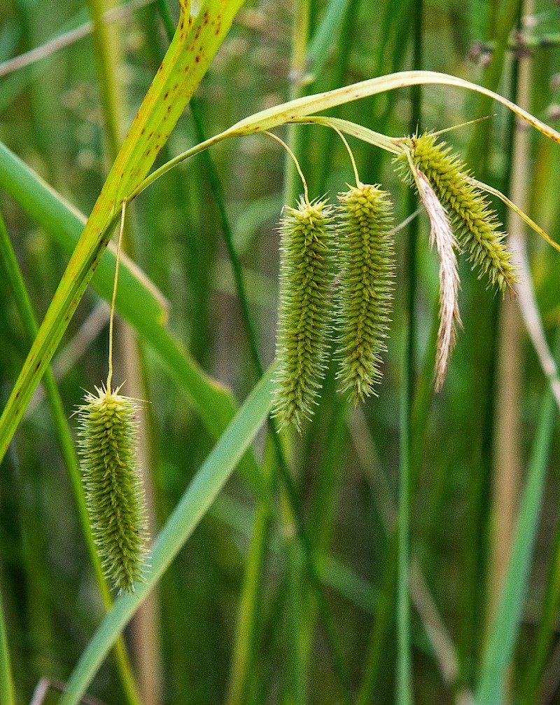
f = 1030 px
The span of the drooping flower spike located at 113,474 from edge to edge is 1 centimetre.
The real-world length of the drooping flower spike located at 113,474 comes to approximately 8 centimetres.
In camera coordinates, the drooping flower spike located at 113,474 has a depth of 20 centimetres.
